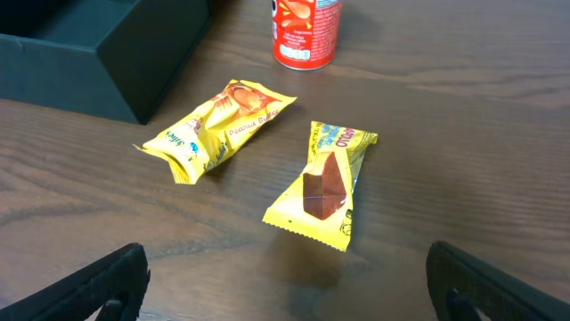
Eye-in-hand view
Prompt: If the yellow packet at (x=205, y=138) and the can at (x=305, y=18) were packed into a tray keeping their left-to-right order from the photo, which end would the yellow packet at (x=205, y=138) go in, right or left?
Response: left

Prompt: Which way, rightward or leftward in the camera's view, must the can at (x=305, y=18) be slid to knock into the yellow packet at (x=205, y=138)?
Response: leftward

Prompt: In top-left-origin pixel coordinates, is the y of the can at (x=305, y=18) minus the y of the yellow packet at (x=205, y=138) negative or positive?
Response: negative

